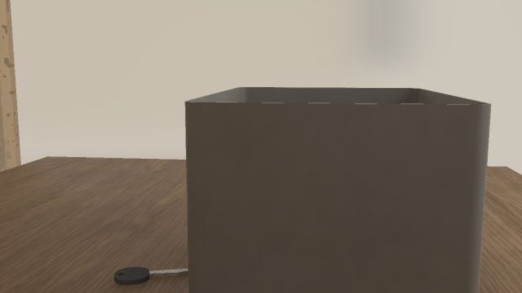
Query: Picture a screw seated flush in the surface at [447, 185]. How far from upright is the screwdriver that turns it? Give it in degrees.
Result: 90°.
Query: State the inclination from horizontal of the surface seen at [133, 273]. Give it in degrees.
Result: 0°.
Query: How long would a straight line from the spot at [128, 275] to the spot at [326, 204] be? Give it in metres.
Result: 0.163 m.
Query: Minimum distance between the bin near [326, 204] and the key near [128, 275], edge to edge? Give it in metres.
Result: 0.012 m.
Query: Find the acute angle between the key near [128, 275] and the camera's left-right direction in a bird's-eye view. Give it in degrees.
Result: 11°.
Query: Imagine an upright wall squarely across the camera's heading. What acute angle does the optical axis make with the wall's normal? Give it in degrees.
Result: 9°.
